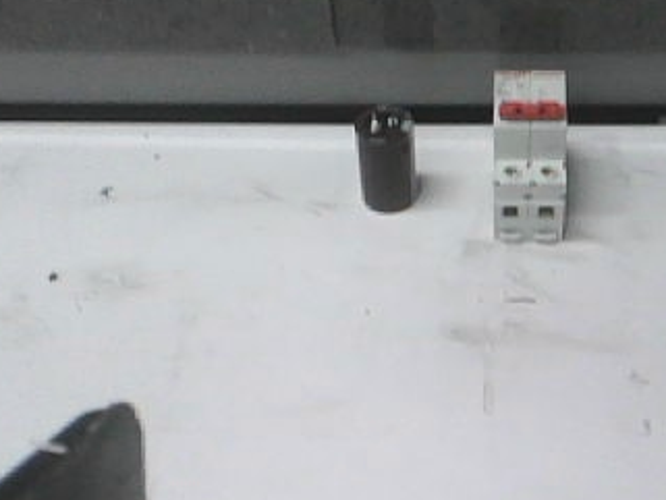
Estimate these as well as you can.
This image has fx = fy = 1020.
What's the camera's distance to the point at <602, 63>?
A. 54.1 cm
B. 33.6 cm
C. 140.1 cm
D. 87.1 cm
A
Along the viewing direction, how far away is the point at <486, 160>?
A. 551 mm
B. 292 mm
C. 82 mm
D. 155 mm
A
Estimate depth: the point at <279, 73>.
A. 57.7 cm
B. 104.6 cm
A
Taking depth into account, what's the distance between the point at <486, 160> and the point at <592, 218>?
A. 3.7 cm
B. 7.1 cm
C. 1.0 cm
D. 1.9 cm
B
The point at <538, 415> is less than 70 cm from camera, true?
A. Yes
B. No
A
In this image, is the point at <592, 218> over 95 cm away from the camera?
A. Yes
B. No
B
